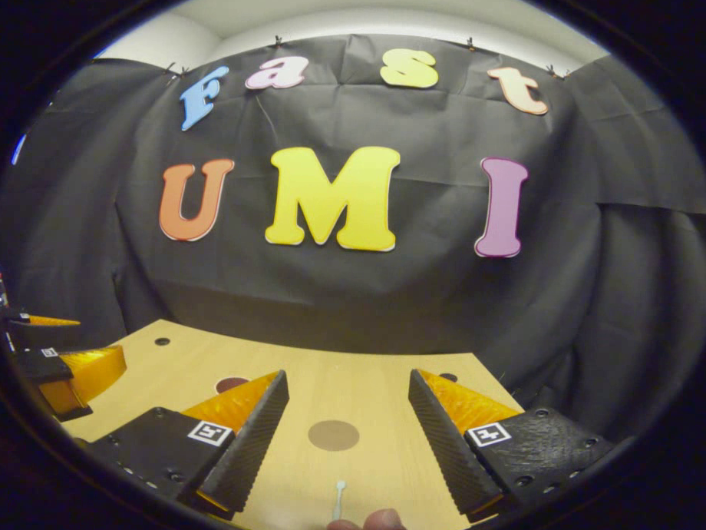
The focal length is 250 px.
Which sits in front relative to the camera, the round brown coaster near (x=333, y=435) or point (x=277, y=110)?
The round brown coaster near (x=333, y=435)
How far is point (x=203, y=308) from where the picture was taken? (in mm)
Roughly 667 mm
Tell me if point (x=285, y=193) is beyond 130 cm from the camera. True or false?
False
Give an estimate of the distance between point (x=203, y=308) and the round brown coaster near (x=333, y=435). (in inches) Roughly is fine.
Roughly 23 in
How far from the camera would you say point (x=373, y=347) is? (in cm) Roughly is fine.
Roughly 68 cm
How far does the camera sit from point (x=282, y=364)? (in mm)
Roughly 576 mm
